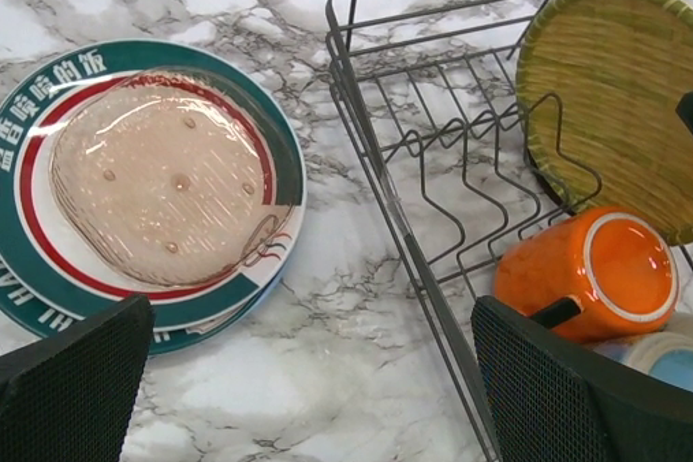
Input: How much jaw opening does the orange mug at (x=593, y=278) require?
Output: 8 centimeters
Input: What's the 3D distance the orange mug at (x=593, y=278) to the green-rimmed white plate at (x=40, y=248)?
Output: 33 centimeters
